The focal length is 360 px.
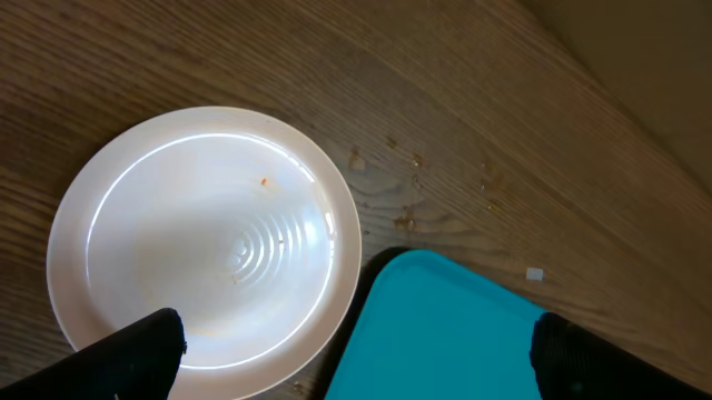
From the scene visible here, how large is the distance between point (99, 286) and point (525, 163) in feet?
1.277

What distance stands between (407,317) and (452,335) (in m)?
0.054

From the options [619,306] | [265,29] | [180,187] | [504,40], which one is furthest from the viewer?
[619,306]

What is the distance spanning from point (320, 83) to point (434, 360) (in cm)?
26.3

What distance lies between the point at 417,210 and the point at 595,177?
268 mm

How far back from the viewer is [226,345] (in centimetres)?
24.4

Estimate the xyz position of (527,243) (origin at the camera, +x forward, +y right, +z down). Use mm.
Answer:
(387, 183, 46)

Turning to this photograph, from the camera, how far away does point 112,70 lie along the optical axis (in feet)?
0.757

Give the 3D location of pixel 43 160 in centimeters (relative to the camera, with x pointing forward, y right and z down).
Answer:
(21.4, -18.8, -2.4)

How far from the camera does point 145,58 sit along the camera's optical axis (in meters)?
0.239

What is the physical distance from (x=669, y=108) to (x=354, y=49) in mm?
408

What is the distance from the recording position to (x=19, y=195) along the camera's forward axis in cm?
20.8

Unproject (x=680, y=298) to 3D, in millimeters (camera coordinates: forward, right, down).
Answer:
(517, 467, 141)

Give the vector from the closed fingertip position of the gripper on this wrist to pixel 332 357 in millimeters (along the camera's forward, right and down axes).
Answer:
(190, -19, 90)

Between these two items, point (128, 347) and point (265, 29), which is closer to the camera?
point (128, 347)

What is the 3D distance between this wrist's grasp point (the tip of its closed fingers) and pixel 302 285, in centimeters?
17.8

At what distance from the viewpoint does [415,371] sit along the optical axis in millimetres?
319

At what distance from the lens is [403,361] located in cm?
31.3

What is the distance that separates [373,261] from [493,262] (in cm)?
13.8

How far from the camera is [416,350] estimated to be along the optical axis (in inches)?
12.60

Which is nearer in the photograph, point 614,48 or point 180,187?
point 180,187

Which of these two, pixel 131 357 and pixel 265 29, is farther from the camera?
pixel 265 29

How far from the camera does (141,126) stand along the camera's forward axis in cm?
20.8

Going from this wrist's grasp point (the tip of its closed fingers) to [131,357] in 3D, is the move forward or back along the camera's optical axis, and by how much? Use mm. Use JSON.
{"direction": "back", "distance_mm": 21}

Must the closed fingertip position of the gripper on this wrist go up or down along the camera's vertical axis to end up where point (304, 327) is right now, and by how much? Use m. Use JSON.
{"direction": "down", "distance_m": 0.058}

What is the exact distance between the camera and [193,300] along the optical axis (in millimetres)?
238

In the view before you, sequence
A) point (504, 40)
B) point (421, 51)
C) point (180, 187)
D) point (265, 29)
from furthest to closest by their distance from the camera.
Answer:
point (504, 40)
point (421, 51)
point (265, 29)
point (180, 187)
